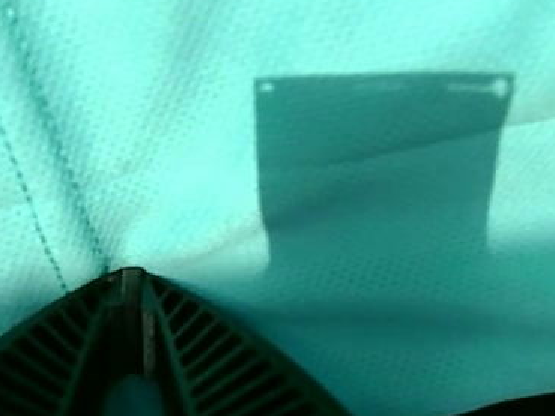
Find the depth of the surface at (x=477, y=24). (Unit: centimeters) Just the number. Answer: 12.1
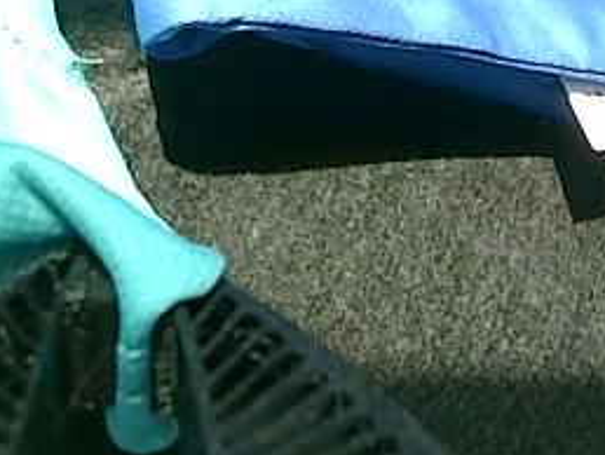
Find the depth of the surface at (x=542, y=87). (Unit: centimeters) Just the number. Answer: 22.6
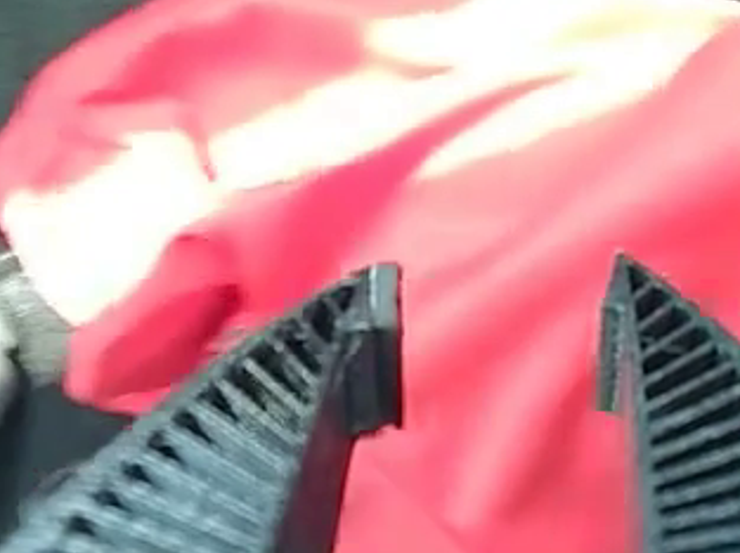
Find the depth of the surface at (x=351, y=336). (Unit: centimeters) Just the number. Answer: 12.5
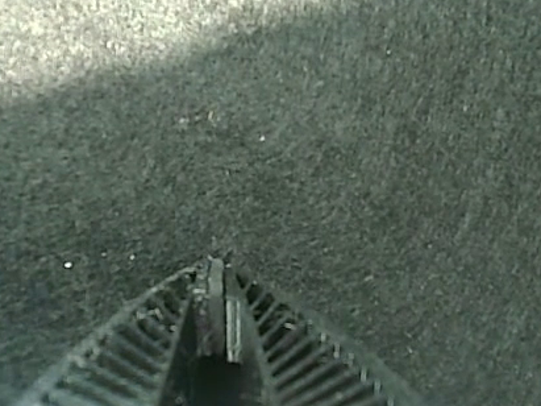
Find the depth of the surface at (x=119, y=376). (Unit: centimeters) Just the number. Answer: 9.4
